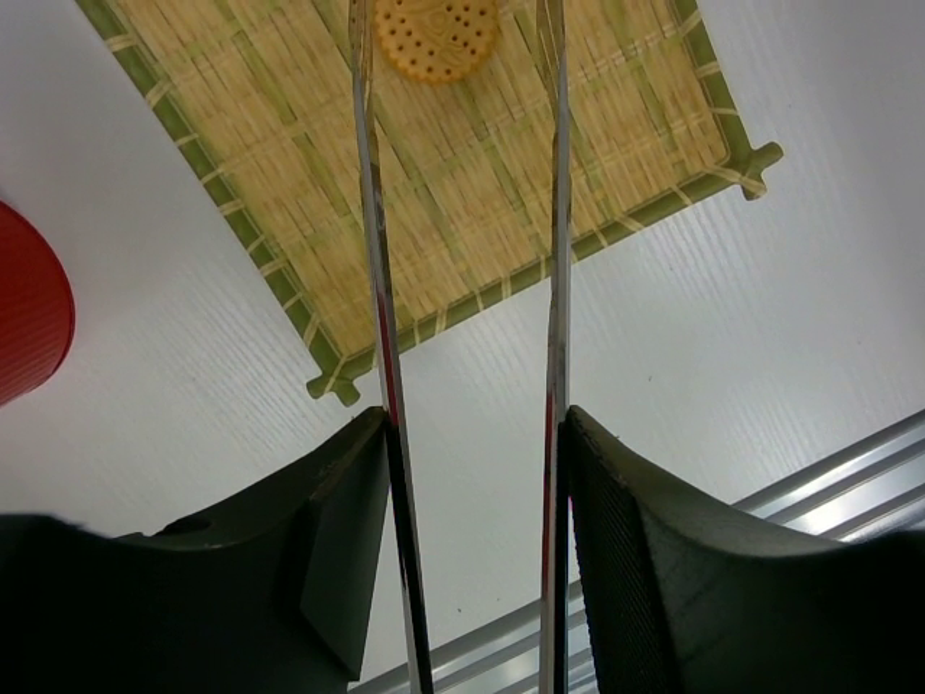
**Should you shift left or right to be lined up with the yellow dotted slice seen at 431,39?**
It's left for the yellow dotted slice seen at 431,39.

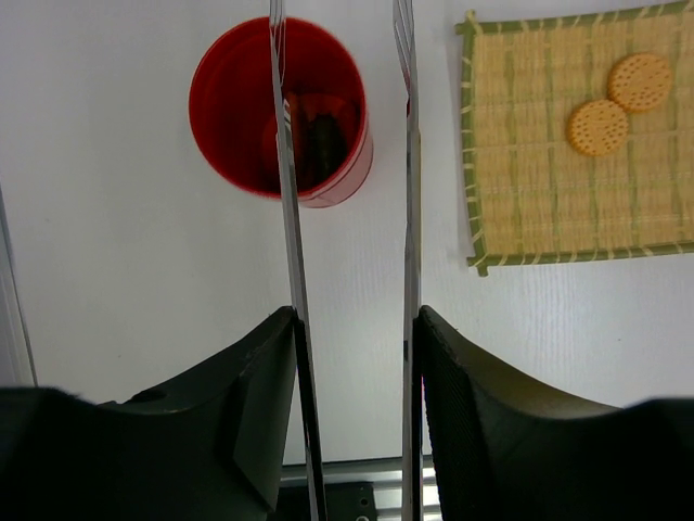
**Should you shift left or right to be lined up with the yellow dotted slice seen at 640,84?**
It's right for the yellow dotted slice seen at 640,84.

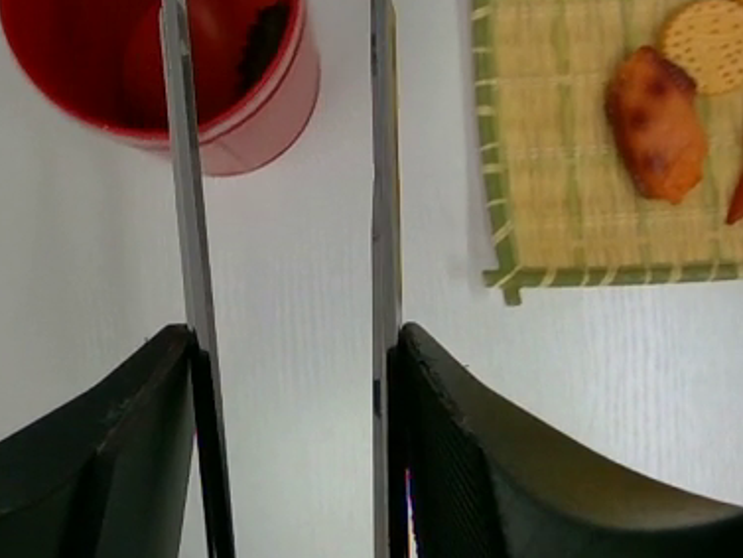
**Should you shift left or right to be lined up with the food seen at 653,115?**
It's right for the food seen at 653,115.

